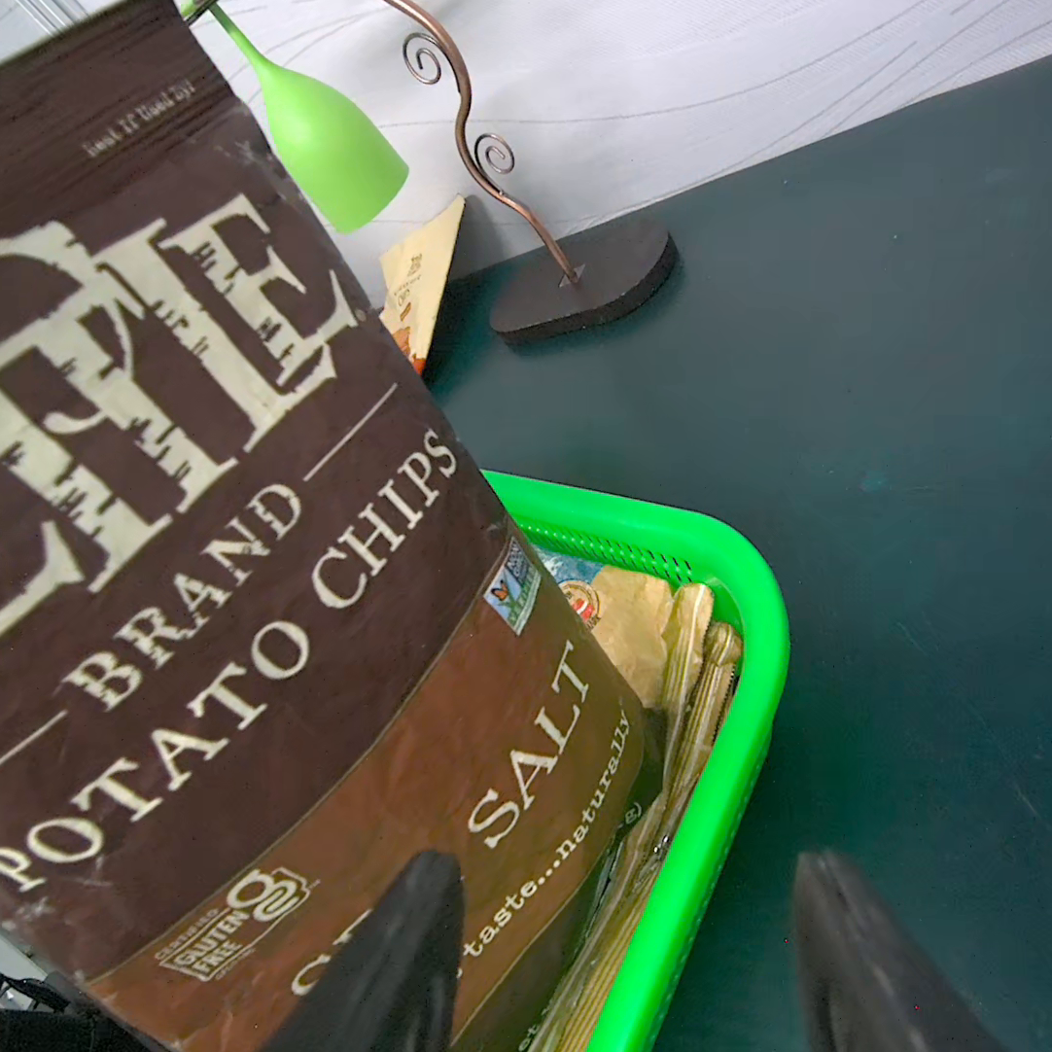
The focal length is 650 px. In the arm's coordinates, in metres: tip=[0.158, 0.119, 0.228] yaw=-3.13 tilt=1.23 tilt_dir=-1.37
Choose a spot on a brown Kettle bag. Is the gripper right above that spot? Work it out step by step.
Brown Kettle bag: at (32, 356)
Where the gripper would land: (903, 1040)
Error right in the image ~ -0.109 m
Error up in the image ~ 0.097 m
Image right, in the arm's axes = (cos(yaw), sin(yaw)) = (cos(-3.13), sin(-3.13)) = (-1.000, -0.012)
Image up, in the arm's axes = (-sin(yaw), cos(yaw)) = (0.012, -1.000)
Move = error right * image right + error up * image up = -0.109 * (-1.000, -0.012) + 0.097 * (0.012, -1.000) = (0.110, -0.096) m
New position = tip + move = (0.158, 0.119) + (0.110, -0.096) = (0.268, 0.023) m
Length of the move = sqrt(0.110**2 + (-0.096)**2) = 0.146 m
Lined up (within 0.02 m)? 0.146 >= 0.02, so no
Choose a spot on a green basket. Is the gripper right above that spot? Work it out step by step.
Green basket: at (615, 530)
Where the gripper would land: (903, 1040)
Error right in the image ~ -0.071 m
Error up in the image ~ 0.191 m
Image right, in the arm's axes = (cos(yaw), sin(yaw)) = (cos(-3.13), sin(-3.13)) = (-1.000, -0.012)
Image up, in the arm's axes = (-sin(yaw), cos(yaw)) = (0.012, -1.000)
Move = error right * image right + error up * image up = -0.071 * (-1.000, -0.012) + 0.191 * (0.012, -1.000) = (0.073, -0.190) m
New position = tip + move = (0.158, 0.119) + (0.073, -0.190) = (0.231, -0.071) m
Length of the move = sqrt(0.073**2 + (-0.190)**2) = 0.204 m
Lined up (within 0.02 m)? 0.204 >= 0.02, so no
